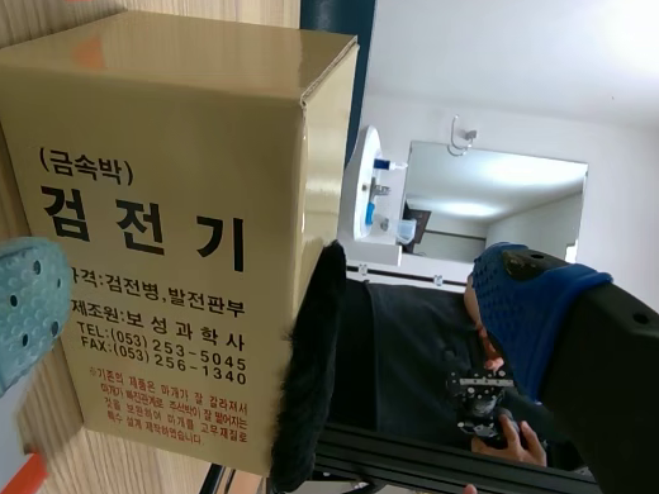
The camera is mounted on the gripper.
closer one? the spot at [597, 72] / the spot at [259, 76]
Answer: the spot at [259, 76]
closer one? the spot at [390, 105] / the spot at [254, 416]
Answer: the spot at [254, 416]
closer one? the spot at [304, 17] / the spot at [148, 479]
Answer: the spot at [148, 479]
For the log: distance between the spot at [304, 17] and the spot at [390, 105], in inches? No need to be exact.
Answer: 97 inches
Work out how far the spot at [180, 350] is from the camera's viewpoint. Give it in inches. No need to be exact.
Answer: 7 inches
